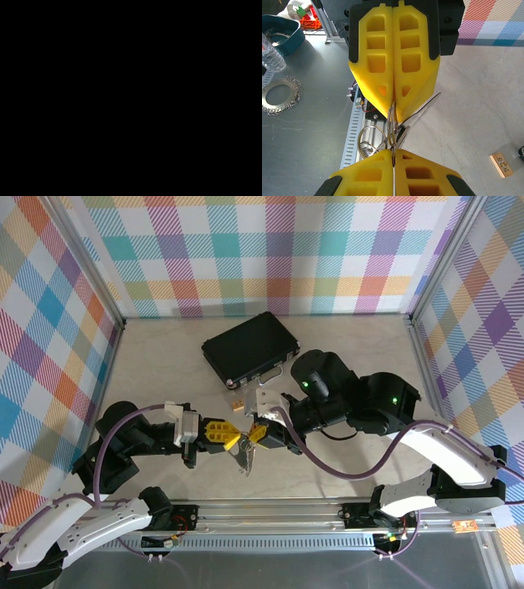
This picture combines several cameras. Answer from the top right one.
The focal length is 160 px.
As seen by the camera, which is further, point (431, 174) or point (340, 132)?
point (340, 132)

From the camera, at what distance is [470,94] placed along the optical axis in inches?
21.94

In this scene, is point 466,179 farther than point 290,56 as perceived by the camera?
No

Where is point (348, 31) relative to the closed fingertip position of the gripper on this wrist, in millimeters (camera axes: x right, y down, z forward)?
(-37, -91, 41)

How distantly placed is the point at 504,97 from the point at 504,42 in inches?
12.91

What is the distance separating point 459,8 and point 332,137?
0.481 m

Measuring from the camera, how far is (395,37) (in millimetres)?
88

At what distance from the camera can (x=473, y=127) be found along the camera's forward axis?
0.500m

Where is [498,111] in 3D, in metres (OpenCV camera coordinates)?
(0.353, 0.042, 0.524)

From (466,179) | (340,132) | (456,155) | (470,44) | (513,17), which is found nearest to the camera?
(466,179)

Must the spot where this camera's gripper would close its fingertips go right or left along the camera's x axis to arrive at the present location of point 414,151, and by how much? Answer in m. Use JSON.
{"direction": "right", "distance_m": 0.065}

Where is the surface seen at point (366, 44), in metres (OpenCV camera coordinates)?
(-0.014, -0.030, 0.088)

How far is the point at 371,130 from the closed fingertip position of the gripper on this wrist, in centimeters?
42.0

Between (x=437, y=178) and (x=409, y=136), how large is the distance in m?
0.439

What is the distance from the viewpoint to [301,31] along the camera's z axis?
65.7 cm

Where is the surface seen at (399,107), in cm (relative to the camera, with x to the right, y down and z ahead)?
(0.4, 0.4, 8.2)

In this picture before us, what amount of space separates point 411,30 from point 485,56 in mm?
676

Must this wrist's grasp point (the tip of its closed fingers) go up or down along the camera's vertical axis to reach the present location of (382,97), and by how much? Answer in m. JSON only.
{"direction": "up", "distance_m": 0.036}

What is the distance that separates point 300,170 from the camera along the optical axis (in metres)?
0.449

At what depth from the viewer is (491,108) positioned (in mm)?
531

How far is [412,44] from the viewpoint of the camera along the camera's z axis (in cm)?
9.0

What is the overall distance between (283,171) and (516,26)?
975mm

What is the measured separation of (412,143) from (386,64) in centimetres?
42.8

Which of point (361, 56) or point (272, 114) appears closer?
point (361, 56)

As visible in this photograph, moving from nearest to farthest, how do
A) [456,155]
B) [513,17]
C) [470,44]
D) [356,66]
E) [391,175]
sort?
[391,175] → [356,66] → [456,155] → [513,17] → [470,44]

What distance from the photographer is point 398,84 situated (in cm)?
8.3

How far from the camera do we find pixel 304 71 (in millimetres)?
622
